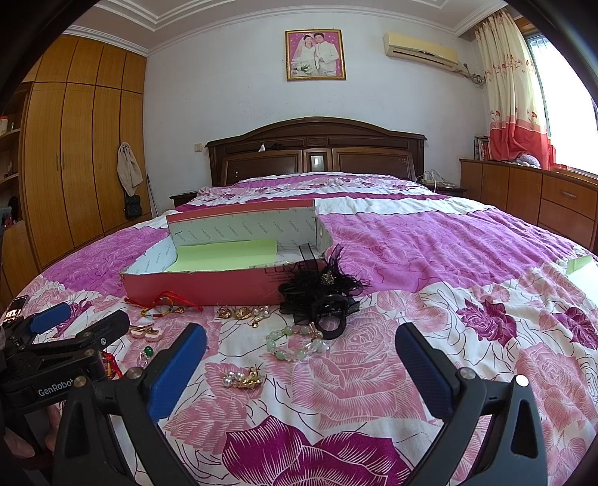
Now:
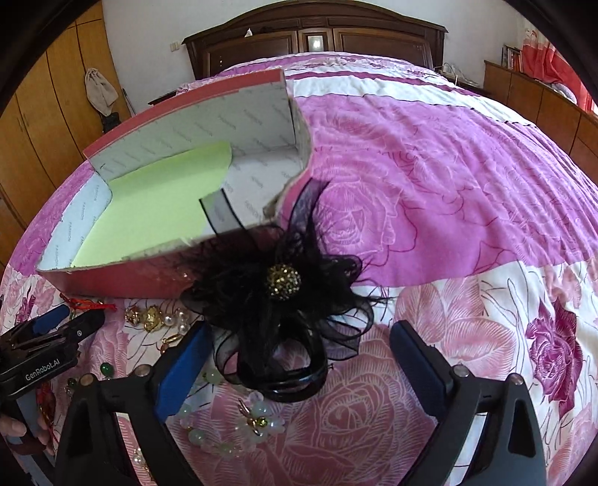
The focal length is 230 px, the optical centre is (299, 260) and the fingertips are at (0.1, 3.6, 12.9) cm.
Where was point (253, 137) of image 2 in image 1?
[292, 239]
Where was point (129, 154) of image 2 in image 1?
[203, 231]
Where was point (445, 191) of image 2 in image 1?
[400, 261]
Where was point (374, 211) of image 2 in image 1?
[361, 271]
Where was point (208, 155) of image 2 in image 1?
[262, 245]
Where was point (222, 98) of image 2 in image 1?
[278, 211]
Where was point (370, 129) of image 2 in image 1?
[359, 235]
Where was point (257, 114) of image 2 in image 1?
[296, 225]
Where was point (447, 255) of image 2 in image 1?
[400, 283]
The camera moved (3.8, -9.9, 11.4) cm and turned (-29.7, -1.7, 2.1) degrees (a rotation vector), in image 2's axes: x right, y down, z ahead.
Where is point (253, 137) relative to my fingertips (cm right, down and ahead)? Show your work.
Same point in image 1: (292, 239)
Lens distortion: too large to triangulate
Depth by eye ≈ 19.6 cm
Right of the camera ≈ -4.4 cm
Down from the camera ≈ -11.8 cm
From the fingertips = (right, down, depth) - fingertips = (-4.4, -11.8, 19.6) - (0.1, 3.6, 12.9) = (-4.5, -15.4, 6.7) cm
Would closing now pinch that exact spot? no
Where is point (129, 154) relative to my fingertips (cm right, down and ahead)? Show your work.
Same point in image 1: (203, 231)
Lens distortion: too large to triangulate
Depth by eye ≈ 19.4 cm
Right of the camera ≈ -20.1 cm
Down from the camera ≈ -12.5 cm
From the fingertips = (right, down, depth) - fingertips = (-20.1, -12.5, 19.4) - (0.1, 3.6, 12.9) = (-20.2, -16.1, 6.5) cm
Would closing now pinch that exact spot? no
